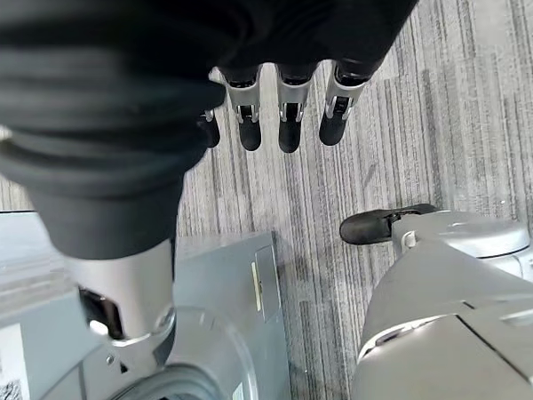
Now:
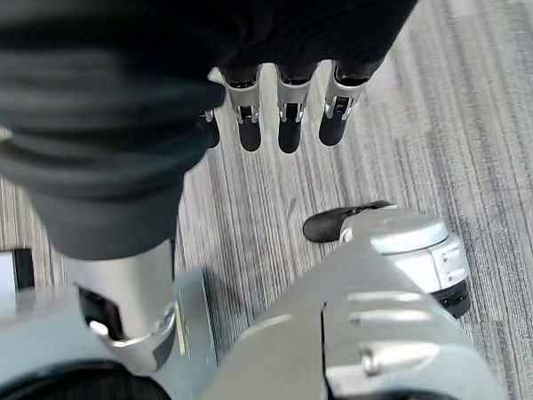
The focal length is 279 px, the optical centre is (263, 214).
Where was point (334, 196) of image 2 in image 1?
[421, 163]
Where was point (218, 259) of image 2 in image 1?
[287, 224]
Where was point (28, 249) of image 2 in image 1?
hidden
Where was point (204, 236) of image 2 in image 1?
[273, 200]
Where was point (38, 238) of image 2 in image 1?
hidden
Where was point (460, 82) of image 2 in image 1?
out of view
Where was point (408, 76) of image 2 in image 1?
[525, 23]
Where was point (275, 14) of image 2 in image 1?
on the gripper
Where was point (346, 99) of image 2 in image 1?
on the gripper
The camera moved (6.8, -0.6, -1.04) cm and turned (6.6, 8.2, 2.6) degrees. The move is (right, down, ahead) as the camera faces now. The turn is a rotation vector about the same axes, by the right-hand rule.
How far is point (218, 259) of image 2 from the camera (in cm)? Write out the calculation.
Match in image 1: (287, 224)
Lens distortion: small
Without the rotation = (287, 224) rotated by (-6.6, -8.2, -2.6) degrees = (248, 256)
Disparity in x = 248 - 218 = 30 px
Pixels from centre = 248 - 263 = -15 px
Depth = (focal length · move right - pixels from centre · move ahead) / disparity = (279 · 6.8 - (-15) · (-1.04)) / 30 = (1897.2 - 15.6) / 30 = 1881.6 / 30 = 62.7 cm
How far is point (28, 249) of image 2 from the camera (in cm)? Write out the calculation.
Match in image 1: hidden, so can't triangulate
Depth ≈ 74.7 cm
